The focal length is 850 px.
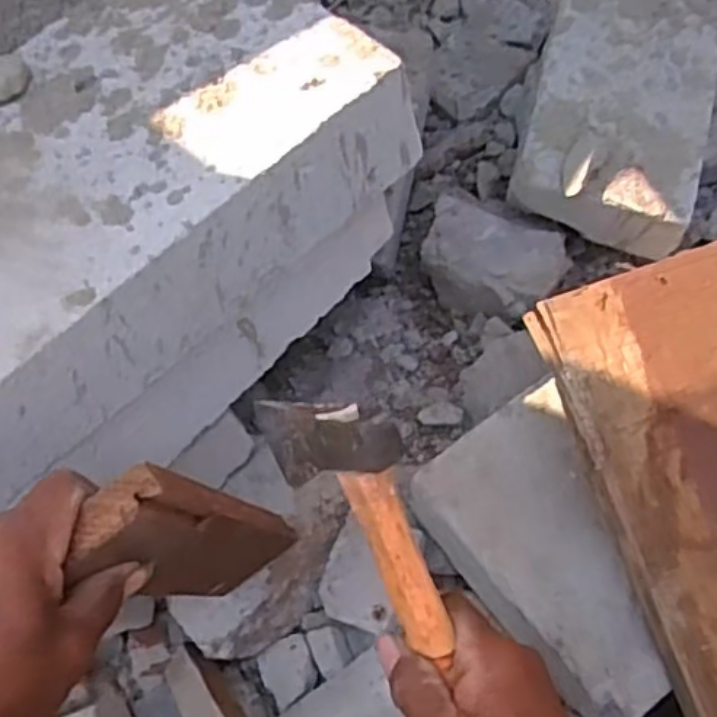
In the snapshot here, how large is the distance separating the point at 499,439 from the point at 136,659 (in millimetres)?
299

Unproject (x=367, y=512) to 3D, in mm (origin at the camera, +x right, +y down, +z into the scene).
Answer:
(4, 68, 372)

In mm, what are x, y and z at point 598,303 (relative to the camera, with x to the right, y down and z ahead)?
(144, -33, 509)

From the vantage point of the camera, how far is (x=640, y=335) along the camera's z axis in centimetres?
50.9

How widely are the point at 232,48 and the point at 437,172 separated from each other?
1.011 ft

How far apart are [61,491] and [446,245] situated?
15.32 inches

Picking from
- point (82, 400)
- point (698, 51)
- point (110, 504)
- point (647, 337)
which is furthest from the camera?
point (698, 51)

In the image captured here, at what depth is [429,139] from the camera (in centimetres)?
79.6

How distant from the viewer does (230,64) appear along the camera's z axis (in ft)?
1.62

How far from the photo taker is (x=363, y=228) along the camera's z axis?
0.55 meters

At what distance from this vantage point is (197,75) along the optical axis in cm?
49.6

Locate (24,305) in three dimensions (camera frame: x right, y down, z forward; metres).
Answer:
(-0.163, -0.025, 0.431)

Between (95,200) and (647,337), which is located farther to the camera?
(647,337)

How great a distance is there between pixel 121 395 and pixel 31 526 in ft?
0.43

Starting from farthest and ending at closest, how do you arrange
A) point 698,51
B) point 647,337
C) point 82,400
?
point 698,51 > point 647,337 > point 82,400

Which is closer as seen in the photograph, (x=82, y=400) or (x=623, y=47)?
(x=82, y=400)

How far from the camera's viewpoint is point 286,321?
0.55 m

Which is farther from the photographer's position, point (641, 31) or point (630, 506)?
point (641, 31)

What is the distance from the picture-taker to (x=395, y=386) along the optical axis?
693 millimetres

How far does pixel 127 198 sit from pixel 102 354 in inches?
3.23

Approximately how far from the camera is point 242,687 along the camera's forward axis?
0.61 metres

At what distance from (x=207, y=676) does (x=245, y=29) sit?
1.328ft

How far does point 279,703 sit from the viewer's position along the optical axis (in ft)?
1.92
